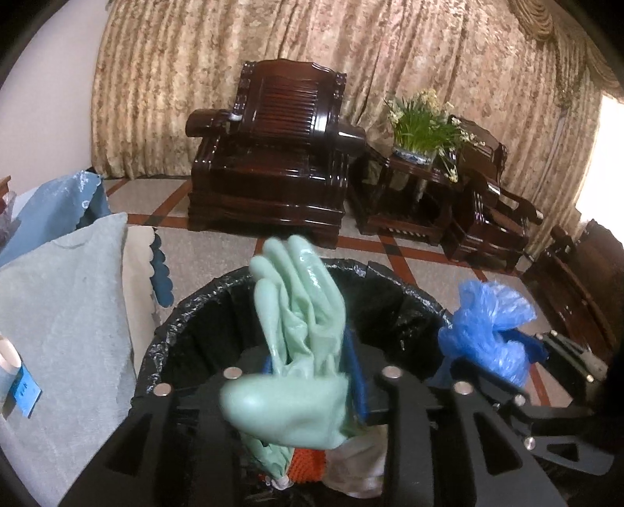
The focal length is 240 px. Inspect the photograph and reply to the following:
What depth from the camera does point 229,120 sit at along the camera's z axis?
1.176 meters

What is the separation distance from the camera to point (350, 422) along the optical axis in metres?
0.088

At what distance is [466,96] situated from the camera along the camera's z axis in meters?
1.288

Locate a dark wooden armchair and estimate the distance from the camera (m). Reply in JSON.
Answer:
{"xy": [272, 163], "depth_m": 1.127}

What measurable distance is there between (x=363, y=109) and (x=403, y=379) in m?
1.786

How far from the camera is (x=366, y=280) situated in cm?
28.4

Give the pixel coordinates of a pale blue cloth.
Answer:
(66, 296)

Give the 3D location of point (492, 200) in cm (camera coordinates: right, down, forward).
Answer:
(116.7, -41.7, 118.0)

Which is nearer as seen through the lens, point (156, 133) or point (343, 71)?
point (343, 71)

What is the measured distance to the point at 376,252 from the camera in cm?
129.4

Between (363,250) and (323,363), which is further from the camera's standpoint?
(363,250)

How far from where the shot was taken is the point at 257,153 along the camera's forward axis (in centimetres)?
126.3

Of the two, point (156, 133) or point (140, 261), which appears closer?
point (140, 261)

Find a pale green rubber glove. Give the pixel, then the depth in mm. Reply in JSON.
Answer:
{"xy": [300, 312], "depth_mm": 114}

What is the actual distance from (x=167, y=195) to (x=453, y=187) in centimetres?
189.4

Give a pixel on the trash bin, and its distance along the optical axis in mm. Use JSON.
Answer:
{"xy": [394, 288], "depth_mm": 278}

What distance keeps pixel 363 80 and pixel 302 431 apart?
6.134ft

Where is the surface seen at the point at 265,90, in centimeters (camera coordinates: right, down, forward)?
(-30.9, -114.1, 123.2)

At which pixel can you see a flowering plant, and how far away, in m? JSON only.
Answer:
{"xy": [421, 133], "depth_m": 1.087}

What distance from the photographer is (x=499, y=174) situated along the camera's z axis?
61.46 inches

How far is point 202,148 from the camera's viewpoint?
976mm

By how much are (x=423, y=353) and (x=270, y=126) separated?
5.014 ft
